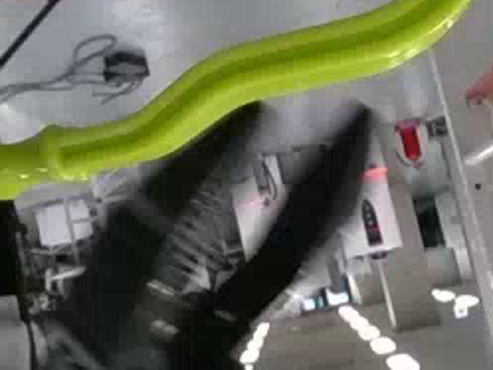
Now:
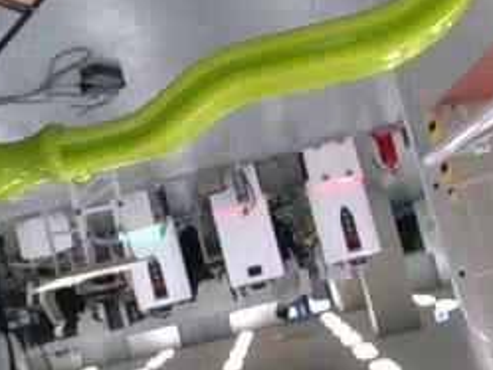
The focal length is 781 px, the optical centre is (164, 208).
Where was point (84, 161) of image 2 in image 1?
moved
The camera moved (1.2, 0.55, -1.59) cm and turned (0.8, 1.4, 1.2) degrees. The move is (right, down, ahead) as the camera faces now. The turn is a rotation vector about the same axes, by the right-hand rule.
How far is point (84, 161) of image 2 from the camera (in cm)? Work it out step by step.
In image 1: it moved, so can't triangulate
Estimated depth ≈ 19.6 cm
